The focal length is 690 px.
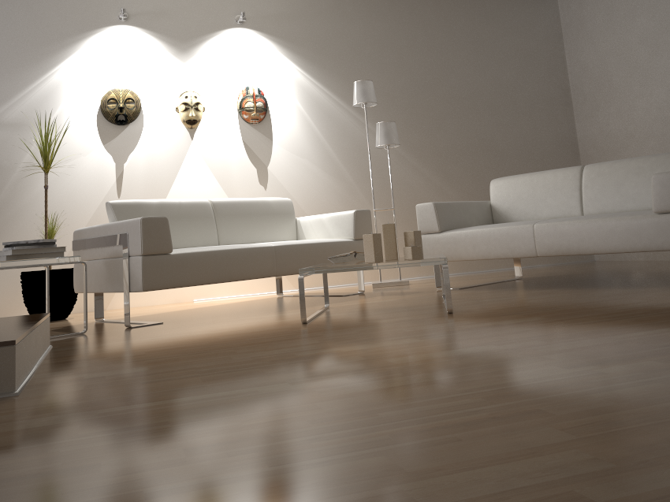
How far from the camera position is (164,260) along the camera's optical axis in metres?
3.81

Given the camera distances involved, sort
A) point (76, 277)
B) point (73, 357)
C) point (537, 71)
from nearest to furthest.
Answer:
1. point (73, 357)
2. point (76, 277)
3. point (537, 71)

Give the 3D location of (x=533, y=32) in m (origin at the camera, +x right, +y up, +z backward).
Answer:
(2.02, 2.19, -6.72)

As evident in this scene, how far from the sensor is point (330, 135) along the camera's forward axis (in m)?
6.05

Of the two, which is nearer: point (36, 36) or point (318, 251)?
point (318, 251)

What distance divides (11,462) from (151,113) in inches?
180

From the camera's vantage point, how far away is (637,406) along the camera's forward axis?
4.53ft

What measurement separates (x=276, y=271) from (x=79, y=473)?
3072mm

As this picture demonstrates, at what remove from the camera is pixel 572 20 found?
6.65 metres

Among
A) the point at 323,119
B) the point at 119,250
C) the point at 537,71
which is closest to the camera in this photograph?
the point at 119,250

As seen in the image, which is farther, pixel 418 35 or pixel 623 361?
pixel 418 35

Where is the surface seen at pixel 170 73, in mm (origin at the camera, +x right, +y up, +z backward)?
(-1381, 1469, -5630)

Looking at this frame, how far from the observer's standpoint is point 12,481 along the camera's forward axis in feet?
4.09

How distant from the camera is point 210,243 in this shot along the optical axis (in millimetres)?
4711

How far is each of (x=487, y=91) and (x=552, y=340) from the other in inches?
187

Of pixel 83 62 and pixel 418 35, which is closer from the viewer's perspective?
pixel 83 62

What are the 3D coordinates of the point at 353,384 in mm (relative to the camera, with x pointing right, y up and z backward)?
(46, -326, -1811)

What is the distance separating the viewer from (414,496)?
3.33ft

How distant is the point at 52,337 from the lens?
361cm

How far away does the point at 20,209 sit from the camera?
17.3ft

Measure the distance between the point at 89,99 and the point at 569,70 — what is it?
4.61 metres

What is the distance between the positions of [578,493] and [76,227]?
5.03m

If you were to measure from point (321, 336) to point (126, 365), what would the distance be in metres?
0.74
